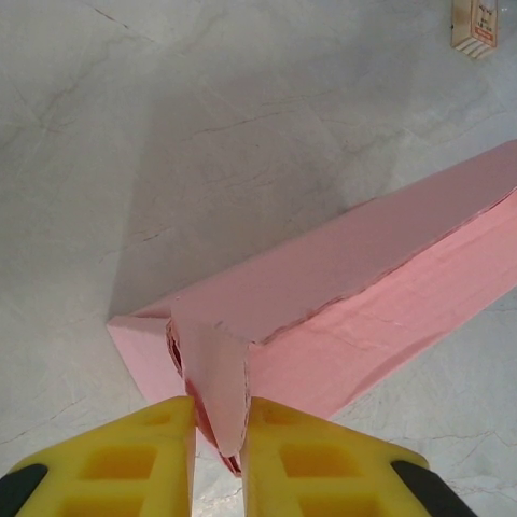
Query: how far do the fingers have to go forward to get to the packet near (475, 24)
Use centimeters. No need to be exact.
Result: 27 cm.
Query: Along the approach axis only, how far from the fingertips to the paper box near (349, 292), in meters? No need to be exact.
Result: 0.02 m.
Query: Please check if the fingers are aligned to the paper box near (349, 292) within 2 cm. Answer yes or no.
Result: No.
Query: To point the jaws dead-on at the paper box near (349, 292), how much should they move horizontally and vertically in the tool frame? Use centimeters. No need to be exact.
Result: Right by 3 cm, up by 2 cm.
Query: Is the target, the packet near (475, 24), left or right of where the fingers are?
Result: Right.
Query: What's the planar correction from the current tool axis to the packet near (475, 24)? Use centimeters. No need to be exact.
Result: Right by 19 cm, up by 9 cm.
